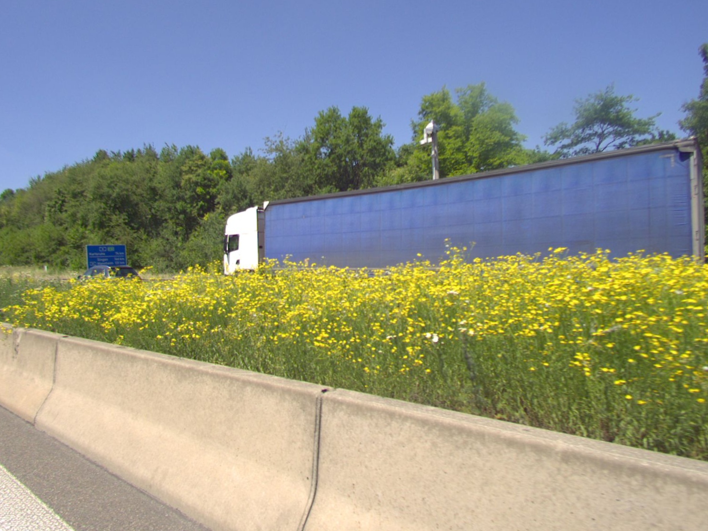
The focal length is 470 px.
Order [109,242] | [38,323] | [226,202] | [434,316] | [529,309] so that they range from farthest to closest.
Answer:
[109,242]
[226,202]
[38,323]
[434,316]
[529,309]

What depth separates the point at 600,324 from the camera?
225 centimetres

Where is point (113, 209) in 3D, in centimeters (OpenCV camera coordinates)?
(-3474, -789, 6617)

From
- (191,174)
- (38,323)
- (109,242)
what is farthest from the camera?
(109,242)

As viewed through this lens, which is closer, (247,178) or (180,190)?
(247,178)

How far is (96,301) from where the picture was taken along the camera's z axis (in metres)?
4.85

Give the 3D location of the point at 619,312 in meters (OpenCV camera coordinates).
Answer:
(1.29, 0.22, 2.41)

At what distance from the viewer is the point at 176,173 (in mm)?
61688

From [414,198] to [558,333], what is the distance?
12337mm

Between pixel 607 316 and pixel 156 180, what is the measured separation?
76006 mm

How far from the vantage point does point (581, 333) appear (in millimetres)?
2269

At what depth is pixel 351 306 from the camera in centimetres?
308

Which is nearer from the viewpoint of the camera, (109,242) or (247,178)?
(247,178)

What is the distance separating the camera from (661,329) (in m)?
2.05

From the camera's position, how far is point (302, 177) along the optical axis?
4919 cm

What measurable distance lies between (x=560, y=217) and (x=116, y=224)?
6405 centimetres

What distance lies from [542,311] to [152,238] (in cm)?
6910

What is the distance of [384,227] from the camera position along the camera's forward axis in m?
15.2

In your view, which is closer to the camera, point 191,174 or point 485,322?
point 485,322

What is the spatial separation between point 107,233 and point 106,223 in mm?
1936

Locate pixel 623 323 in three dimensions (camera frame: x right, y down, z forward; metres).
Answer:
(1.19, 0.25, 2.19)

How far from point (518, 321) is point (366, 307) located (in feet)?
2.94

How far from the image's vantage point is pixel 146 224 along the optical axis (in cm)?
7205
